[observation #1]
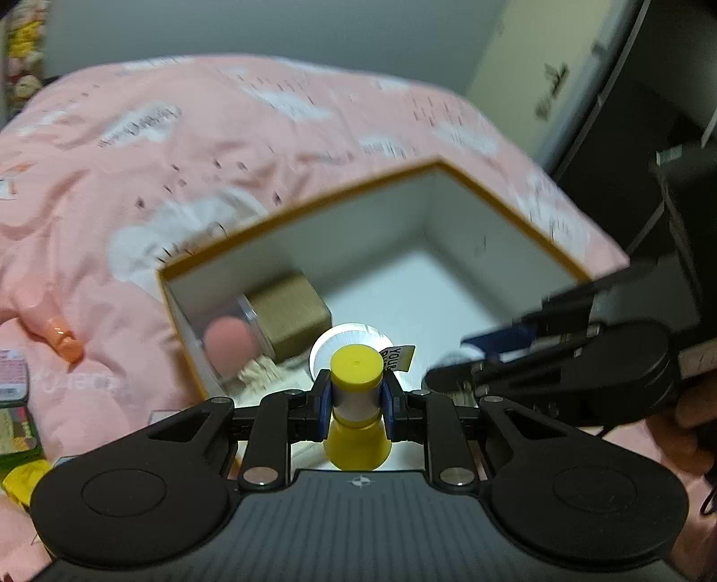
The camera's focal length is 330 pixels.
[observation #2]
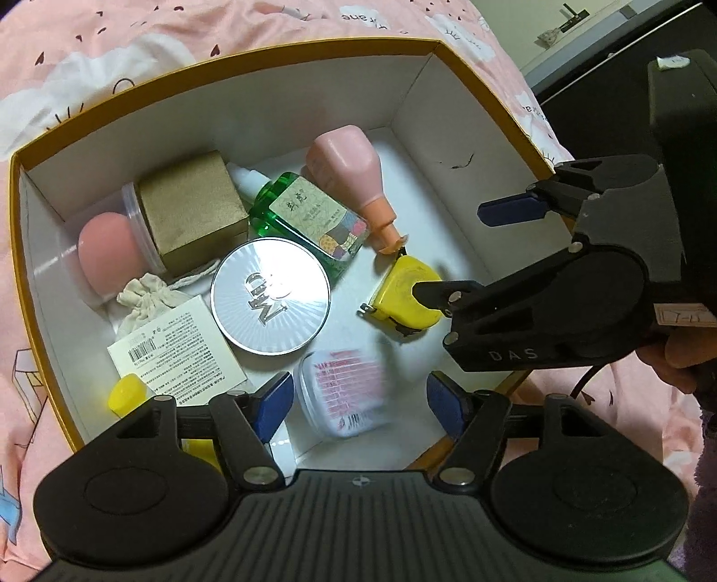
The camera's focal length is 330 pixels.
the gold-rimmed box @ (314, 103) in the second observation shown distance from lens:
20.6 cm
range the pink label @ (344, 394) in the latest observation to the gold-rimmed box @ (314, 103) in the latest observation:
19.3 cm
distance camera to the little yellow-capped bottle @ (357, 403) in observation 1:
12.4 cm
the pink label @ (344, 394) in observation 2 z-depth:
14.2 cm
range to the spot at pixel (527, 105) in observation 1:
182.4 cm
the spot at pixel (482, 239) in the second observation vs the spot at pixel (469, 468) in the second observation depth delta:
21.6 cm
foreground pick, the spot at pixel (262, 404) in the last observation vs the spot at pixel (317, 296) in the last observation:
the spot at pixel (262, 404) in the last observation
